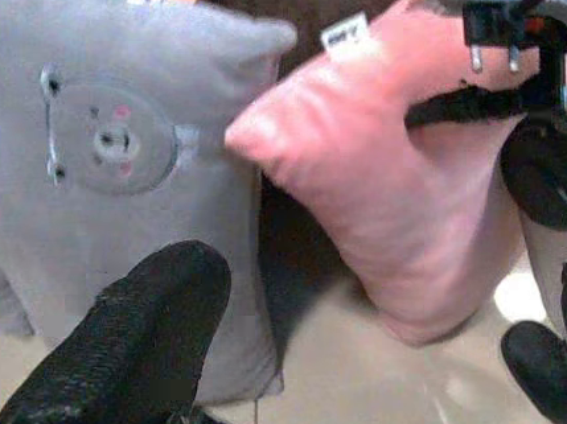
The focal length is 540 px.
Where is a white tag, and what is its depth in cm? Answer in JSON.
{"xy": [346, 33], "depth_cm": 33.0}
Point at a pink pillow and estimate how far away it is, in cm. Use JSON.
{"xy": [414, 208], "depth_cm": 40.5}
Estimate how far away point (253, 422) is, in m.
0.635
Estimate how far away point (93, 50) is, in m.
0.308
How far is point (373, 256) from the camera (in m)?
0.468
